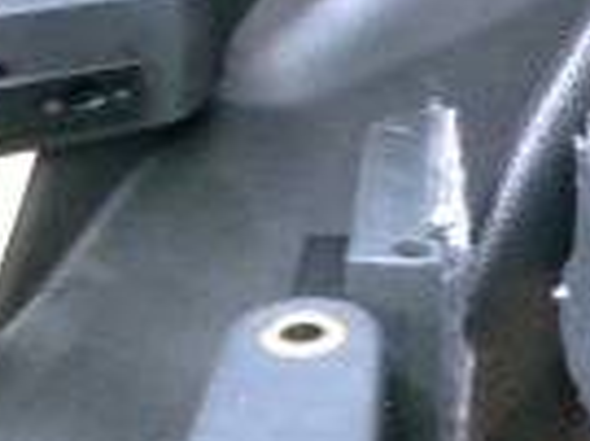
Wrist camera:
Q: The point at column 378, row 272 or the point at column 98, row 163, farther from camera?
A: The point at column 98, row 163.
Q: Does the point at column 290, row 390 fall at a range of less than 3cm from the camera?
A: No.
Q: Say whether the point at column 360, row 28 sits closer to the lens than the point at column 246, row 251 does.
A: No.
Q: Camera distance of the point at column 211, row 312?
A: 13.1cm.
